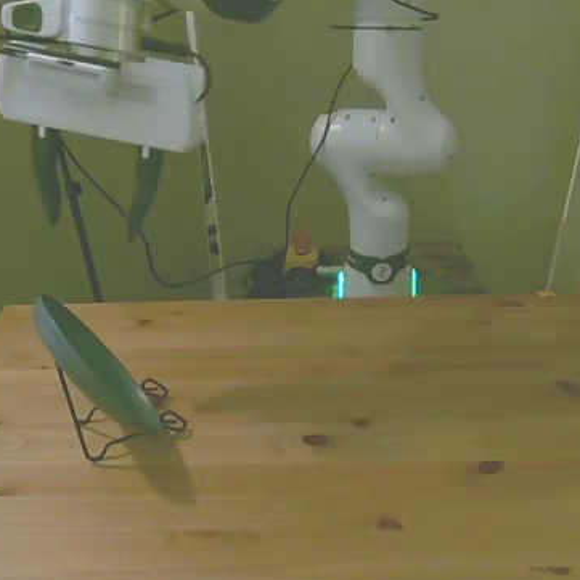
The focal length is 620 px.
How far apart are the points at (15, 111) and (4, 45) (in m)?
0.058
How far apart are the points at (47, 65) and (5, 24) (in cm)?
4.6
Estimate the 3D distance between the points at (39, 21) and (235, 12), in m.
0.177
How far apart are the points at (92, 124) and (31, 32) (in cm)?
9.1
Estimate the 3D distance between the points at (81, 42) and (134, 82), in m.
0.055
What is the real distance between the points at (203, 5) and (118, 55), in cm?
9.7
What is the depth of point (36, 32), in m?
0.566
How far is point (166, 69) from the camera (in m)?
0.574
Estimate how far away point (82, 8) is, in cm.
54.2
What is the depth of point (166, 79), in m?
0.577
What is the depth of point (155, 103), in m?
0.587
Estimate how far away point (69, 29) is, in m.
0.552
